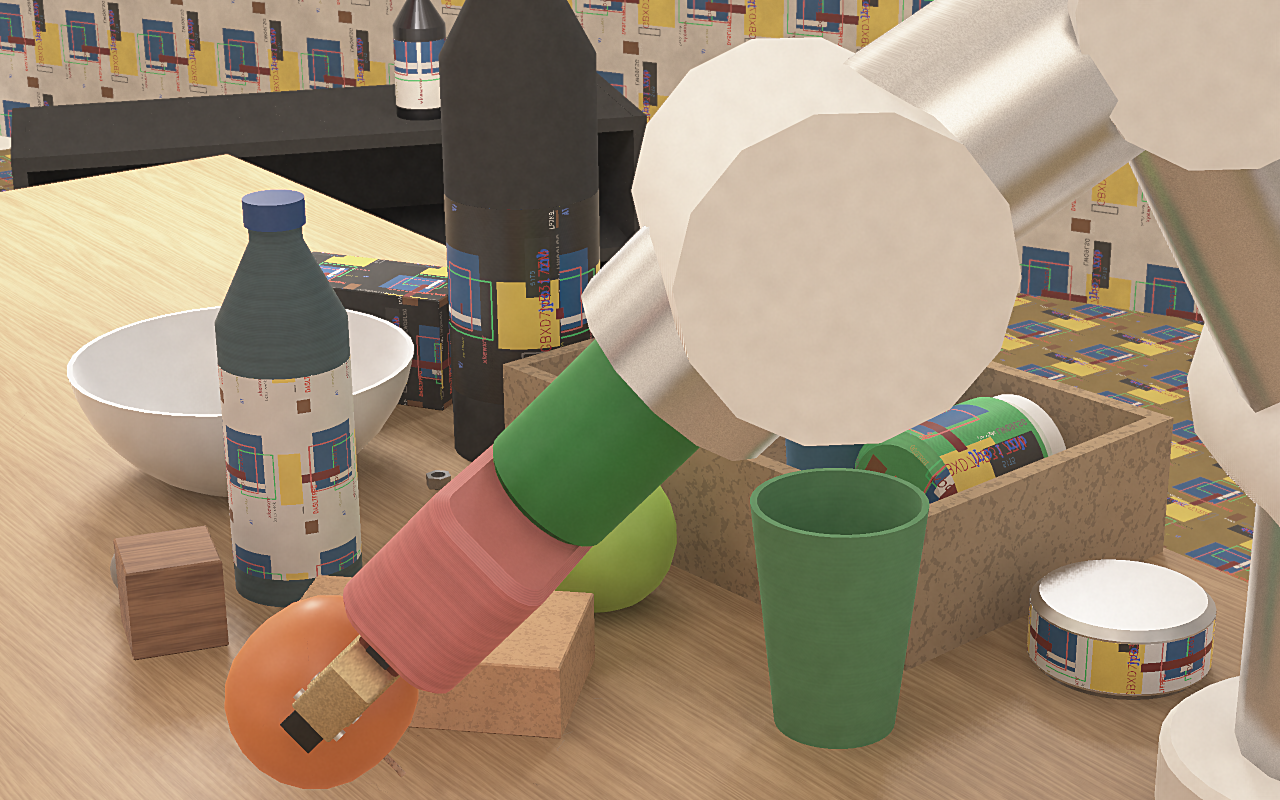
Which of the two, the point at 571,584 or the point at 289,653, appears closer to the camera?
the point at 289,653

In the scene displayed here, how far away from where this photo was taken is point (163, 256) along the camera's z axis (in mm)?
1685

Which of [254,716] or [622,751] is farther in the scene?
[622,751]

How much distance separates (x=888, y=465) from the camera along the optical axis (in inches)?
44.07

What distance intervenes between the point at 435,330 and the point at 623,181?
157.1 centimetres

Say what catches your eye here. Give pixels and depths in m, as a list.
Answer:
- cup (837,599): 0.932 m
- nut (437,479): 1.244 m

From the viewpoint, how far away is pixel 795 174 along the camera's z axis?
2.199 ft

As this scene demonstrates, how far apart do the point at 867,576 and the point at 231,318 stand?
0.342m

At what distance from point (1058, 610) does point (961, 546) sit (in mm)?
55

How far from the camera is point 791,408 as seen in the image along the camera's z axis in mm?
697

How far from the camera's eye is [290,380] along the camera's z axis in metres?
1.064

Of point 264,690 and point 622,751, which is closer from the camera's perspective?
point 264,690

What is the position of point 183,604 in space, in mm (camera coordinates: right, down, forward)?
(-217, 97, 1050)

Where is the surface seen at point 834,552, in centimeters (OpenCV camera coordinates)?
(8.1, 6.4, 92.2)

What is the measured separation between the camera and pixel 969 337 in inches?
27.36

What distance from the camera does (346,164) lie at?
302.2 cm

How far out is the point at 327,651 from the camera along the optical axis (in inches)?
31.76

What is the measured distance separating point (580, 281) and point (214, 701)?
0.352 meters
